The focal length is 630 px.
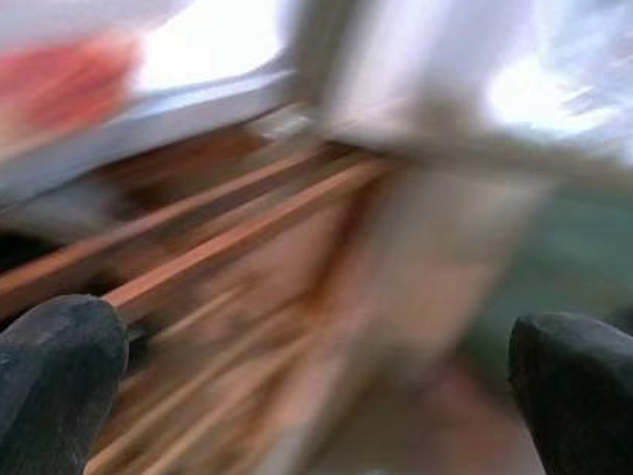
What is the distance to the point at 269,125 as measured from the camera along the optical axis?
428 millimetres

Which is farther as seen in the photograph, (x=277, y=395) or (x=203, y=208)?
(x=277, y=395)

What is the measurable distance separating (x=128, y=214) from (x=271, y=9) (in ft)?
0.610

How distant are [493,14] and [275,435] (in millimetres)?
570

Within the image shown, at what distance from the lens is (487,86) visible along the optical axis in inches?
13.76

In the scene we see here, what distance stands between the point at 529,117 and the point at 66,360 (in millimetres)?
339

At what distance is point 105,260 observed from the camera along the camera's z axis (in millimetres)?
258

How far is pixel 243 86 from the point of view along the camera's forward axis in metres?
0.384

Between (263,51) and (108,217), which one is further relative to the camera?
(263,51)

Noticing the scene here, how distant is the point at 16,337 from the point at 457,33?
33.2cm

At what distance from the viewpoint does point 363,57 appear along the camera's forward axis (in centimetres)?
39.4

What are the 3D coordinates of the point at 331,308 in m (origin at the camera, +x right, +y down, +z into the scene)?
(0.014, 0.074, 0.642)

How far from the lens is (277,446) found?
2.533ft

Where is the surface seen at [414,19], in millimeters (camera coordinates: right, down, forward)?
(55, -125, 371)

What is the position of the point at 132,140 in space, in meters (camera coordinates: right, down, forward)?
(-0.090, -0.047, 0.302)

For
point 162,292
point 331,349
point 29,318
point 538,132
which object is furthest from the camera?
point 331,349

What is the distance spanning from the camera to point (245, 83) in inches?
15.10

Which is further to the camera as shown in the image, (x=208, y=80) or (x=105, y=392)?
(x=208, y=80)

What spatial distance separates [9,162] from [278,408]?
569mm

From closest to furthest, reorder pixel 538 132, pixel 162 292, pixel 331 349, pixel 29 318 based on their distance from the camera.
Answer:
pixel 29 318
pixel 162 292
pixel 538 132
pixel 331 349

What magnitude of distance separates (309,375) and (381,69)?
0.406m

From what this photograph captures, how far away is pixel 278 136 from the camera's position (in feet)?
1.387

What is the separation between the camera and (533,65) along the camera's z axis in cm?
35.0
